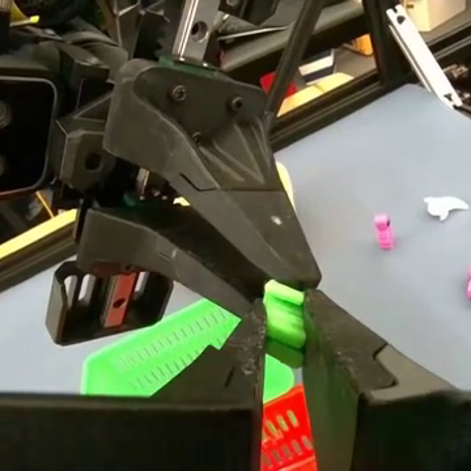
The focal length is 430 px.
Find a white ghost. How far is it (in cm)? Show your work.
Position in the image: (441, 204)
Edges: (427, 208), (467, 208)
Size in pixels = 467 - 427 = 40 px
Actual size ~ 3.4 cm
Distance = focal length * actual size / size in pixels = 430 * 3.4 / 40 = 36.5 cm
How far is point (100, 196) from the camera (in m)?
0.16
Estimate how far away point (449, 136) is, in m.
0.47
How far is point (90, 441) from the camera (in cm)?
3.5
